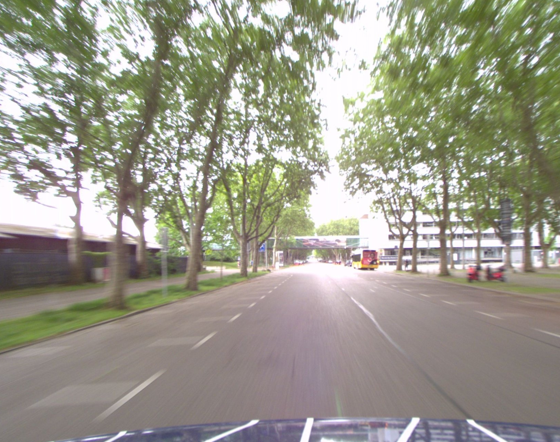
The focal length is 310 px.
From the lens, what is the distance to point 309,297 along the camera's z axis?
1353 centimetres

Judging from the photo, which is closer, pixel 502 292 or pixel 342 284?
pixel 502 292

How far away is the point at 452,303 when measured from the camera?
11131mm

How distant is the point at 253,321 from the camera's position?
8.55m

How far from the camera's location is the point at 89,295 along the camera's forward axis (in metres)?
16.5

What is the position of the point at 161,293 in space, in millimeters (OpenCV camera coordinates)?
(-6299, 3973, 17236)

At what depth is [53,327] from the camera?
9647 mm

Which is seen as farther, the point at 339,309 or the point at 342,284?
the point at 342,284

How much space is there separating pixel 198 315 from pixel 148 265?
2169 centimetres

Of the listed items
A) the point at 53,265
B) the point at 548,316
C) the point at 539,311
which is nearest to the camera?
the point at 548,316

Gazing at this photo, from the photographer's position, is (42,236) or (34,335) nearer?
(34,335)

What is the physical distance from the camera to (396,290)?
53.4 ft

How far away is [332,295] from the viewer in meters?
14.4

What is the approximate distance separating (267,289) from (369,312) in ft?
32.3

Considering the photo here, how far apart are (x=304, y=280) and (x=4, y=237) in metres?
19.8

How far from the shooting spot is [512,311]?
913 cm

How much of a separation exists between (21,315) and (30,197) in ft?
38.0

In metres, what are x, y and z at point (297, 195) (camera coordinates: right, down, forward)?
(2.37, -2.97, 38.01)

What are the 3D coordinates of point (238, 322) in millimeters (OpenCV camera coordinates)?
(-1101, 2840, 8591)

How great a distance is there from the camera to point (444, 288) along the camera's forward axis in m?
17.3

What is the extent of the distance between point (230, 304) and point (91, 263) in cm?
1485

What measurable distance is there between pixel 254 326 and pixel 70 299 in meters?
11.3

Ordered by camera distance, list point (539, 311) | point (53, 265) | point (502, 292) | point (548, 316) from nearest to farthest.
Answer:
point (548, 316) < point (539, 311) < point (502, 292) < point (53, 265)
